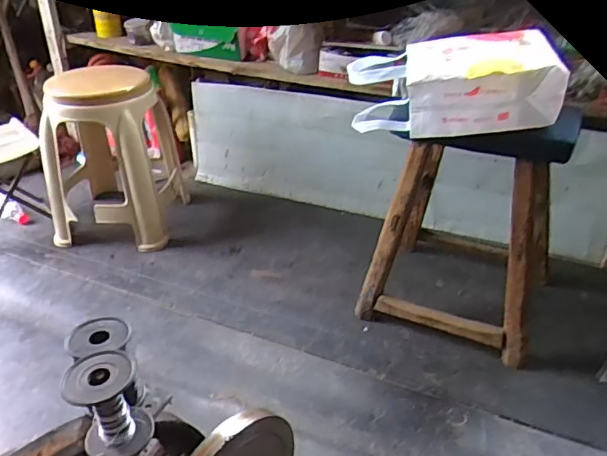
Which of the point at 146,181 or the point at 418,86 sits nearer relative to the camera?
the point at 418,86

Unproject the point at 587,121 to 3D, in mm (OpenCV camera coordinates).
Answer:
(688, -258, 1275)

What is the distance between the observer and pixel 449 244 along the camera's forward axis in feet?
4.050

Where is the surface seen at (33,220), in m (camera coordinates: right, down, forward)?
(-0.729, -0.021, 1.420)

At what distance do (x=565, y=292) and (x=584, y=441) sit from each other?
319 mm

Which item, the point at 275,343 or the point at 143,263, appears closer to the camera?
the point at 275,343

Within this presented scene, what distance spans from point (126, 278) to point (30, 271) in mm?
238

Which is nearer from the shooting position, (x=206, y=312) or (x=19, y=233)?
(x=206, y=312)

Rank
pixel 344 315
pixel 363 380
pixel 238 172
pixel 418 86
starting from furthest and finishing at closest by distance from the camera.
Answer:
1. pixel 238 172
2. pixel 344 315
3. pixel 363 380
4. pixel 418 86

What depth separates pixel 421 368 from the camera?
3.471ft

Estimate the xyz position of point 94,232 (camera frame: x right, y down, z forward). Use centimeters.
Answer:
(-54.7, 1.0, 137.6)

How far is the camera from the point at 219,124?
57.94 inches

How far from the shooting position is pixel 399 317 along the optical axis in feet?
3.642

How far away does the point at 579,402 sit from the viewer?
0.909m

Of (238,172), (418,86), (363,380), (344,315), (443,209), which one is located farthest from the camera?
(238,172)

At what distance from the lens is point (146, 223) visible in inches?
51.49

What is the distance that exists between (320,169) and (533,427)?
2.594 ft

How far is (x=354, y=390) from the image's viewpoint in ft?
3.316

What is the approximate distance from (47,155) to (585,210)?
119.8 cm

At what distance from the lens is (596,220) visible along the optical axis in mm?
1050

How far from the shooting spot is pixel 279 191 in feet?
4.942

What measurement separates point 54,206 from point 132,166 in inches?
9.48

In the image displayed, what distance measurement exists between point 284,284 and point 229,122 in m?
0.504
